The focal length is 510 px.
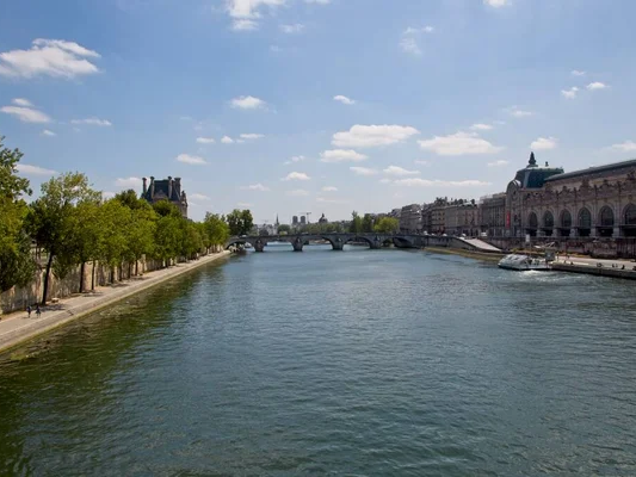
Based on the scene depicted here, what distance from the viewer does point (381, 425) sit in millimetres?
16566

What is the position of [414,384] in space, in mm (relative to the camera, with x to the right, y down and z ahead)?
(3893, 5890, 20618)

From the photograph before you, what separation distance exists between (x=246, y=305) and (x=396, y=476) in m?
31.1

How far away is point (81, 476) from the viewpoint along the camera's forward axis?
13.6m

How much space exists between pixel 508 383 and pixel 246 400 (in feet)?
34.4

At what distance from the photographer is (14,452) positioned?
50.1 ft

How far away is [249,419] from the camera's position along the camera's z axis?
17200 millimetres

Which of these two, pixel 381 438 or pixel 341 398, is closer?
pixel 381 438

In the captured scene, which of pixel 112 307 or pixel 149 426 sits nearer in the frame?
pixel 149 426

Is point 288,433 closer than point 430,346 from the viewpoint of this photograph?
Yes

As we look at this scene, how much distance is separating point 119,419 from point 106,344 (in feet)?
42.3

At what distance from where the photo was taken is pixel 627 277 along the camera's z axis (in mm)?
58575

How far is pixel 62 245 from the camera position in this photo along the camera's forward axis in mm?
39866

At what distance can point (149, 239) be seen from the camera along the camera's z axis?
62.2 m

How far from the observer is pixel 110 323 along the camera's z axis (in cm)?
3583

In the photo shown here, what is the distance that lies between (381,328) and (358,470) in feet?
62.5

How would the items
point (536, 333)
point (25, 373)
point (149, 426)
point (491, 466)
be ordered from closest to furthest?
1. point (491, 466)
2. point (149, 426)
3. point (25, 373)
4. point (536, 333)

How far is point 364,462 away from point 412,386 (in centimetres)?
668

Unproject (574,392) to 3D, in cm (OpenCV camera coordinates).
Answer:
(974, 587, 1940)

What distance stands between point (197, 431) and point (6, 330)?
18.4 m

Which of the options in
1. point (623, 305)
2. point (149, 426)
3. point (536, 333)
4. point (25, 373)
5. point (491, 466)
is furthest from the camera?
point (623, 305)

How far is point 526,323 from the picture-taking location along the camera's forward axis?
3351cm

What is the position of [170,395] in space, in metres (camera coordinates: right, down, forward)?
(-5.73, 6.08, 19.89)
